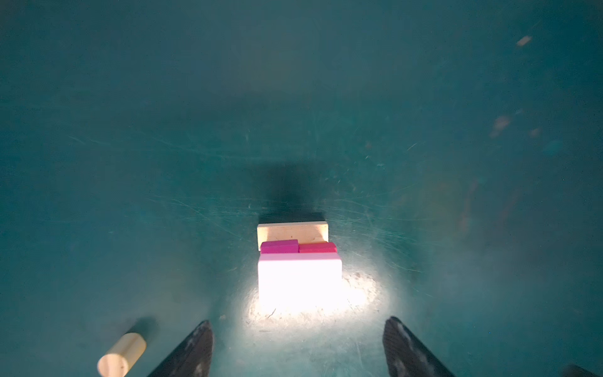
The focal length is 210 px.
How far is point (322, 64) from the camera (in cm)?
22.2
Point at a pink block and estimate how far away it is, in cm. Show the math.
Location: (287, 246)
Opposite edges: (260, 247), (298, 246)
Size in pixels = √((298 - 260)² + (247 - 246)²) = 38 px
Actual size ≈ 3.2 cm
Depth = focal length × actual size / size in pixels = 210 × 3.2 / 38 = 17.7 cm
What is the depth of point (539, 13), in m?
0.225
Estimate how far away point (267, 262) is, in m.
0.158
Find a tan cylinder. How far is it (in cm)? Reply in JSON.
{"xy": [120, 357], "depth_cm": 22.4}
